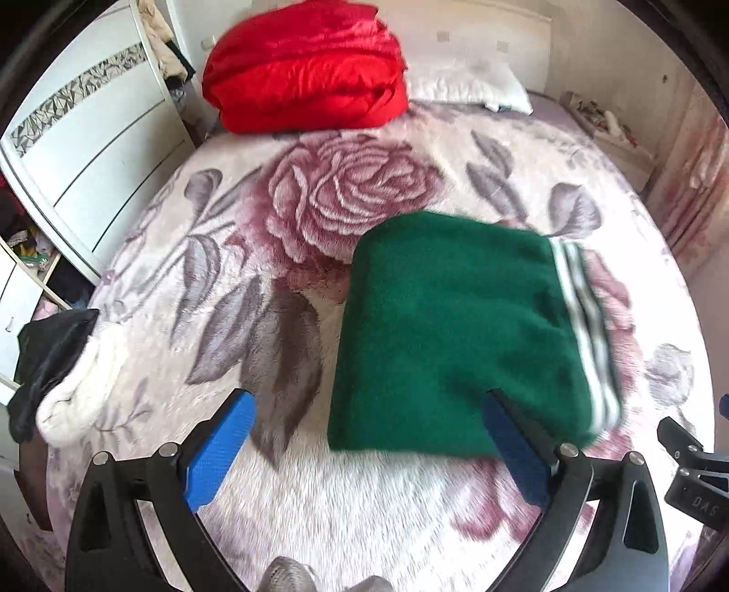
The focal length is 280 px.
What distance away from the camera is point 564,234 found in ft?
1.39

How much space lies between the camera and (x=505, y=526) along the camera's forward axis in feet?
0.71

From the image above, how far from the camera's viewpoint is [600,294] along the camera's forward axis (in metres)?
0.35

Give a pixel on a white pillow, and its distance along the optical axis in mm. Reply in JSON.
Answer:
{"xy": [469, 82], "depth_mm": 702}

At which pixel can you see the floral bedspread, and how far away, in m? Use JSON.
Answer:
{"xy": [274, 255], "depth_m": 0.451}

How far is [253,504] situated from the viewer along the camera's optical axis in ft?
0.85

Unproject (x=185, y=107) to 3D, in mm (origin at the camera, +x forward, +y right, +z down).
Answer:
(1046, -1058, -1183)

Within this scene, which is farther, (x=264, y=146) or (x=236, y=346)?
(x=264, y=146)

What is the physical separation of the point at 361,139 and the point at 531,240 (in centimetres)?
52.2

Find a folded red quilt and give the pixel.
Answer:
[305,68]

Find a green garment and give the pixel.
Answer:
(456, 333)

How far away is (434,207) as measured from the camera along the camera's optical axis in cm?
48.0

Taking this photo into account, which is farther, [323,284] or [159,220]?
[159,220]

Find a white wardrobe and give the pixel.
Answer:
[91,150]

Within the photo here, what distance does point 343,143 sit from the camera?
0.62 meters

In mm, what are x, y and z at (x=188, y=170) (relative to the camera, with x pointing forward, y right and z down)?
(673, -563, -440)

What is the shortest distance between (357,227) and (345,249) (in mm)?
55

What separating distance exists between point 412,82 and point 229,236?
82.4cm

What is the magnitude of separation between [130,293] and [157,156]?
1.08m

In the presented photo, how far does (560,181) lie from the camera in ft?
1.65

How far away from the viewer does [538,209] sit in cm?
46.0

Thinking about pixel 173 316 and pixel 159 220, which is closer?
pixel 173 316
